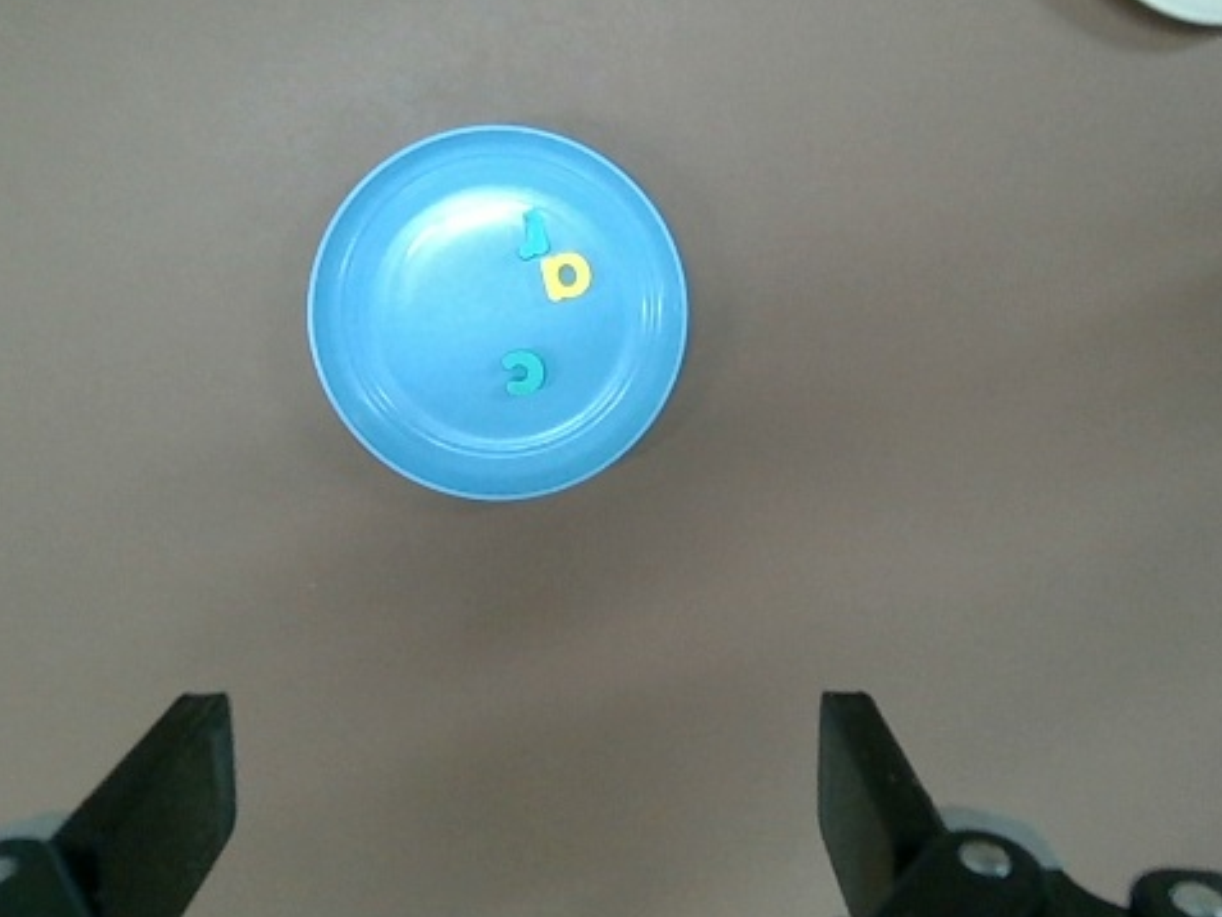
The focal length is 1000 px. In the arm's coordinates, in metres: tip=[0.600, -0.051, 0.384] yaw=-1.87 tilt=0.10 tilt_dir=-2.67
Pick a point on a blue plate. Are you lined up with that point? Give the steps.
Blue plate: at (495, 308)
Spot straight below the gripper: (522, 340)
Error right in the picture ≈ -0.014 m
Error up in the picture ≈ 0.018 m
Picture right, in the arm's axes = (cos(yaw), sin(yaw)) = (cos(-1.87), sin(-1.87)) = (-0.295, -0.956)
Picture up, in the arm's axes = (-sin(yaw), cos(yaw)) = (0.956, -0.295)
Move = error right × picture right + error up × picture up = -0.014 × (-0.295, -0.956) + 0.018 × (0.956, -0.295) = (0.021, 0.008) m
New position = tip + move = (0.600, -0.051) + (0.021, 0.008) = (0.621, -0.043) m
Length of the move = √(0.021² + 0.008²) = 0.022 m
Lined up (within 0.02 m)? 0.022 ≥ 0.02, so no
